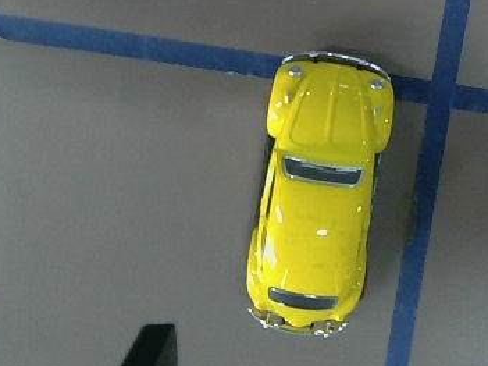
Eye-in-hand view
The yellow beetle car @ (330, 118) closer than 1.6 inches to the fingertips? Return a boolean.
false
